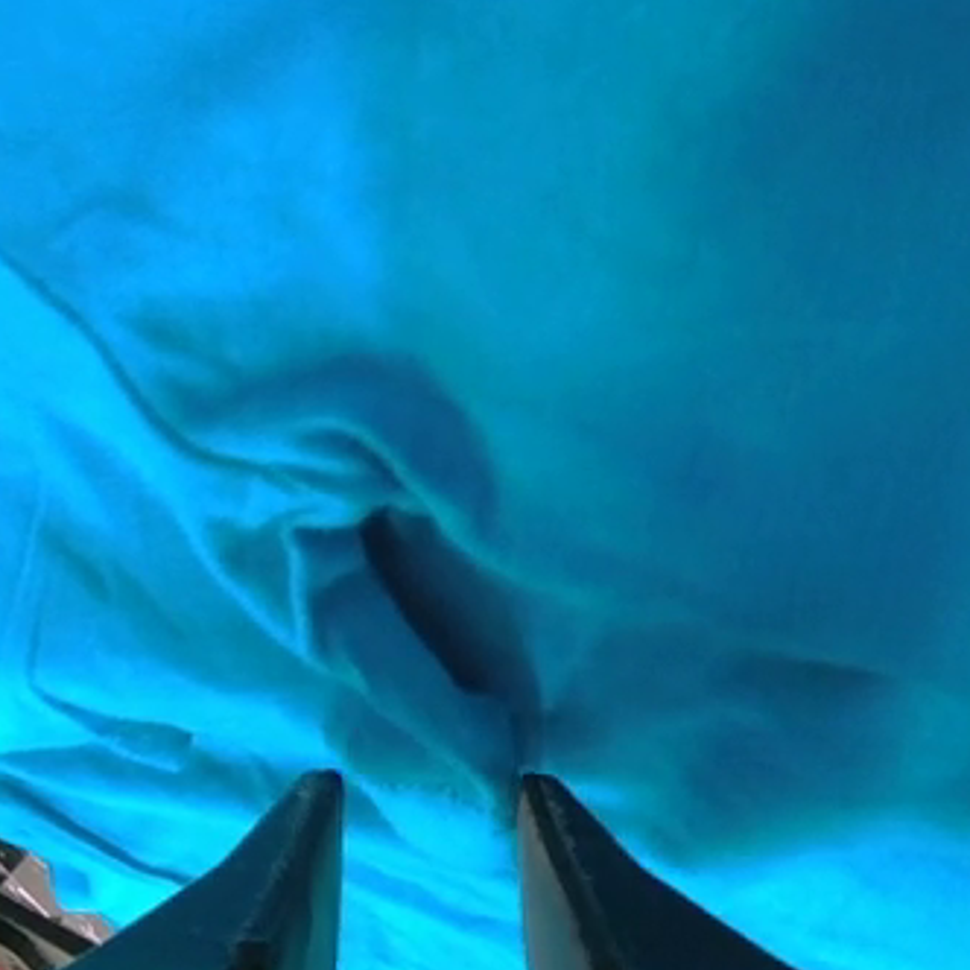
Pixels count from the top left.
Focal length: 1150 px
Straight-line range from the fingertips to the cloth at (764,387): 8 cm.
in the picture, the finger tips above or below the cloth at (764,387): Below.
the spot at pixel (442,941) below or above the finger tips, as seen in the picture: Below.
